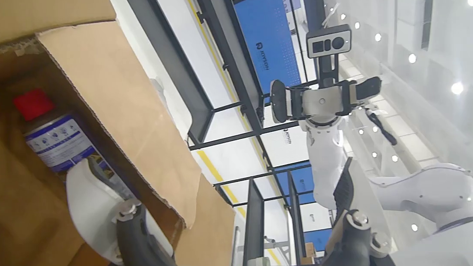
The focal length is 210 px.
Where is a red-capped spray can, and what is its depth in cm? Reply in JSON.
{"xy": [53, 135], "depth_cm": 22.2}
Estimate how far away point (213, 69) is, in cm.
288.3
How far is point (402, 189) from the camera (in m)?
0.467
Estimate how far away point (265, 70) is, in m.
2.979
